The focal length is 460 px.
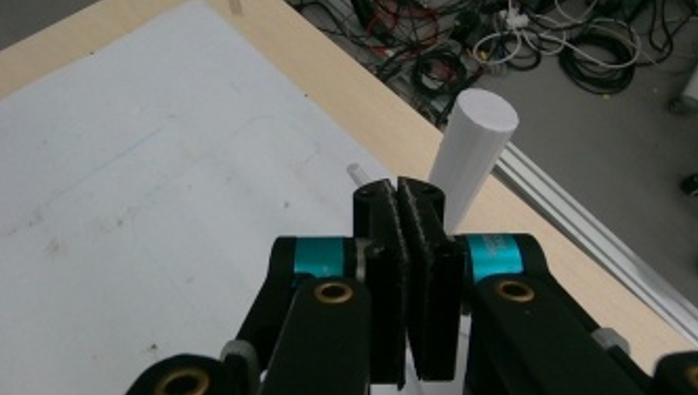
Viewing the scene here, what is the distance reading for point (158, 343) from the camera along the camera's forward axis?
347 millimetres

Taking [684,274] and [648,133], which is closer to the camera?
[684,274]

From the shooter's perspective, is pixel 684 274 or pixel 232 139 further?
pixel 684 274

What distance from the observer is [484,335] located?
0.069m

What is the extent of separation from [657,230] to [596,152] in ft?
0.827

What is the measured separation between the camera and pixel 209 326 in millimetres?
354

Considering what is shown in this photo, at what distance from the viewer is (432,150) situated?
1.435ft

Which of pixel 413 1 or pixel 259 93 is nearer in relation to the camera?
pixel 259 93

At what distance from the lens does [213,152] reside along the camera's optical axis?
42.7 centimetres

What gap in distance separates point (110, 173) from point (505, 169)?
1.003 metres

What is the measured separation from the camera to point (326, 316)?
0.066 meters

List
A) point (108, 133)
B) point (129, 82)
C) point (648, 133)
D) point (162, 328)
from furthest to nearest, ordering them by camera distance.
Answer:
point (648, 133), point (129, 82), point (108, 133), point (162, 328)

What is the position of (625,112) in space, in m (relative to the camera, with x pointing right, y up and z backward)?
(0.800, 0.247, -1.323)

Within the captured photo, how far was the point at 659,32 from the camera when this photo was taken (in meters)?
1.473

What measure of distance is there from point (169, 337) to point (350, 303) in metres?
0.326

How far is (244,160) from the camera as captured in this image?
0.424 m

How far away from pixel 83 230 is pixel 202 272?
0.372 feet

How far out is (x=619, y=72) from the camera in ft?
4.521

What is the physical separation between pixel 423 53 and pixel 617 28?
2.093 feet

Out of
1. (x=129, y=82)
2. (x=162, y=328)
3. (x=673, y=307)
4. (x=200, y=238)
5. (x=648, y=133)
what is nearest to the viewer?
(x=162, y=328)

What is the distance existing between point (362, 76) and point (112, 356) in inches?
13.43

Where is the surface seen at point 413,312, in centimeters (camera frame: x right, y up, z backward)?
(1.2, -2.2, -8.7)

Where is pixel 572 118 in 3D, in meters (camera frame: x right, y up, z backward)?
(0.639, 0.225, -1.306)
